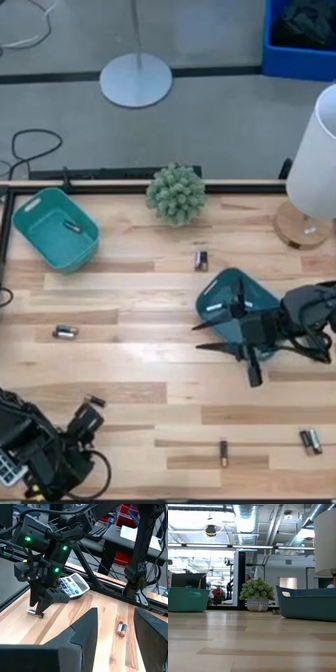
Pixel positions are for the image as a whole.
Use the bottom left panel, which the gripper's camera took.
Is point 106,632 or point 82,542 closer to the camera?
point 106,632

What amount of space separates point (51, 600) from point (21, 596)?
0.203 metres

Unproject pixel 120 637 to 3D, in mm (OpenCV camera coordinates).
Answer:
(114, 152, 456)

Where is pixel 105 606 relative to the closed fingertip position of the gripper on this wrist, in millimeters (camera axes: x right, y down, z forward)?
(59, 52, 459)

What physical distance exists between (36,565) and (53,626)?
0.175m

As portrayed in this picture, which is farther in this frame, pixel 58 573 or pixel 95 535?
pixel 95 535

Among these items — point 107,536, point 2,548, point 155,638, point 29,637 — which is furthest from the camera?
point 107,536

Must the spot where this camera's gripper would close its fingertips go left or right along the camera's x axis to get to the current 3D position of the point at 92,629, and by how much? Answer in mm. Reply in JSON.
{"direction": "left", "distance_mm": 19}

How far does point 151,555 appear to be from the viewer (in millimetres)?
917

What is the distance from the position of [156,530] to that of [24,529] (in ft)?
3.957

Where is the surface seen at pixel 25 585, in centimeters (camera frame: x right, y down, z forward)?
(-22.5, -1.2, 61.8)

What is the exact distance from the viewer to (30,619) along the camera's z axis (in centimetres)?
44.1

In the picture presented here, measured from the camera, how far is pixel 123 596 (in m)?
0.622

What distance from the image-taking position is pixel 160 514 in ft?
1.362

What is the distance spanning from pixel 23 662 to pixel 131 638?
1.549 ft

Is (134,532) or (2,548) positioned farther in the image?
(134,532)

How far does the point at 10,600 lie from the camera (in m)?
0.485

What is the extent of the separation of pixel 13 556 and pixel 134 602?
1.843 feet

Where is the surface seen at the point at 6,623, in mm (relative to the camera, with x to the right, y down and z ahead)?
(-200, 92, 415)

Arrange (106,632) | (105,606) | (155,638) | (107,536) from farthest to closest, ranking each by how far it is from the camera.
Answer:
(107,536) → (105,606) → (106,632) → (155,638)

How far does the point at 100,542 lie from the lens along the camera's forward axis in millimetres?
1006

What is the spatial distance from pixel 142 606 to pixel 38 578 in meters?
0.428

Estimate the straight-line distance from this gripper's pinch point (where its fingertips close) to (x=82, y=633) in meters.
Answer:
0.045

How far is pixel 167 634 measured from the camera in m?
0.063

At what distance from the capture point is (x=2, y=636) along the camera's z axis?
381mm

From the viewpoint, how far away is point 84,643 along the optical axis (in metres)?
0.064

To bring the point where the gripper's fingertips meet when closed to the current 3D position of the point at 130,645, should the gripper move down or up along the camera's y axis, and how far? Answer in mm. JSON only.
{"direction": "down", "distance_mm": 153}
